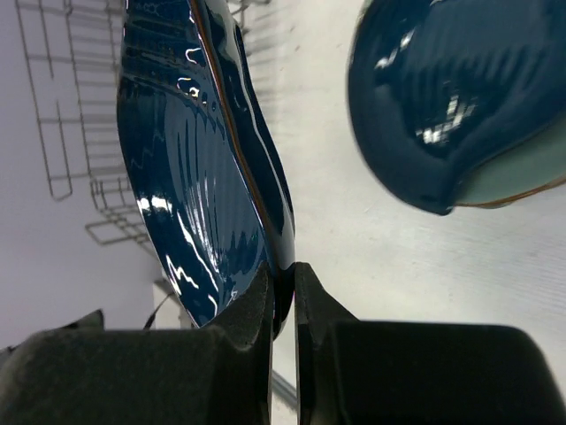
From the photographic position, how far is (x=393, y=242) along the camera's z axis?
0.36 metres

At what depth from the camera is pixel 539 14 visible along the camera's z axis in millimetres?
174

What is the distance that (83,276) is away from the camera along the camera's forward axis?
0.88 m

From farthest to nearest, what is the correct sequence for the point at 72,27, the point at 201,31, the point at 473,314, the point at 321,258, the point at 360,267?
the point at 72,27 → the point at 321,258 → the point at 360,267 → the point at 473,314 → the point at 201,31

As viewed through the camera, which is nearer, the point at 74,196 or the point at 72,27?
the point at 72,27

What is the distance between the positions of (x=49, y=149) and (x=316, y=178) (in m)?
0.68

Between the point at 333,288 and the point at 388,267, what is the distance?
0.302 ft

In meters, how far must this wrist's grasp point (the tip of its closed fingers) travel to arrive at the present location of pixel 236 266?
0.04

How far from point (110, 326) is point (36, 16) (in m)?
0.75

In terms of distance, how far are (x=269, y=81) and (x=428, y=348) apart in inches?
19.37

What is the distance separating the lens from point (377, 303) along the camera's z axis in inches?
15.29

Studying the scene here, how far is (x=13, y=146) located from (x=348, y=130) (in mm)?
750

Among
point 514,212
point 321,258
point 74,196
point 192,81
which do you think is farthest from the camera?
point 74,196

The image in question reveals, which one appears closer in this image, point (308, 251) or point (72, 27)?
point (308, 251)

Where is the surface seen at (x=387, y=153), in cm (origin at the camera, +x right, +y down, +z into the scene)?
(7.4, -4.5, 25.5)

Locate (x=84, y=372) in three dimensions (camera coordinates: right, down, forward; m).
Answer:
(-0.019, 0.015, 0.032)

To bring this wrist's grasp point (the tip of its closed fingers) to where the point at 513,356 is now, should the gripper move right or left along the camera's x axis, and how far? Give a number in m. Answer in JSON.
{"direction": "right", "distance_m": 0.023}

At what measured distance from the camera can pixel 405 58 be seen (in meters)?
0.23

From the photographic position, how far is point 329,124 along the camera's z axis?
1.336 ft

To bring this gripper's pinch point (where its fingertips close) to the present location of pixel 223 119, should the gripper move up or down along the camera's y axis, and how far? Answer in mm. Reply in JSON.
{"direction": "up", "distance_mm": 59}

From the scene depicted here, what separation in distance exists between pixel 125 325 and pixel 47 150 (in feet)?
1.66

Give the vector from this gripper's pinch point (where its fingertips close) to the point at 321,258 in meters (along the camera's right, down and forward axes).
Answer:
(0.046, 0.034, 0.301)

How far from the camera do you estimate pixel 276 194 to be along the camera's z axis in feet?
0.44

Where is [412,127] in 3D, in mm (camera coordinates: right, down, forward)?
(86, -60, 238)

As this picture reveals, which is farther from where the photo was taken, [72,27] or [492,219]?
[72,27]

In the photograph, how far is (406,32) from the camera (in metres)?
0.23

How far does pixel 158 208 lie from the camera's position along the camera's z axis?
0.21 meters
